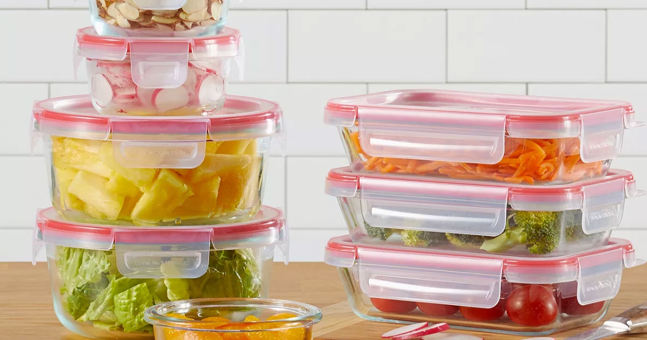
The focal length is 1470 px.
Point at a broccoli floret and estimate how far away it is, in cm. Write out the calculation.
Location: (528, 232)
Edges: (481, 245), (560, 224)
Apparent size = √((560 - 481)² + (245 - 224)²) = 82 px
Physical size ≈ 5.6 cm
Depth = focal length × physical size / apparent size = 1470 × 5.6 / 82 = 100.4 cm
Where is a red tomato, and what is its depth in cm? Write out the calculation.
Location: (531, 305)
Edges: (505, 305), (557, 306)
Apparent size = √((557 - 505)² + (306 - 305)²) = 52 px
Physical size ≈ 3.5 cm
Depth = focal length × physical size / apparent size = 1470 × 3.5 / 52 = 98.9 cm
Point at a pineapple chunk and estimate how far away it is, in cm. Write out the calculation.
Location: (219, 165)
Edges: (191, 174), (250, 156)
Apparent size = √((250 - 191)² + (174 - 156)²) = 62 px
Physical size ≈ 4.3 cm
Depth = focal length × physical size / apparent size = 1470 × 4.3 / 62 = 102.0 cm
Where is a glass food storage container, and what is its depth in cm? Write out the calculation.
Location: (480, 134)
Edges: (324, 119), (640, 123)
Apparent size = √((640 - 324)² + (123 - 119)²) = 316 px
Physical size ≈ 22.1 cm
Depth = focal length × physical size / apparent size = 1470 × 22.1 / 316 = 102.8 cm
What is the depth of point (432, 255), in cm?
102.8
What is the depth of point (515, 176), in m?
1.005
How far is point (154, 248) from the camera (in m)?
1.006
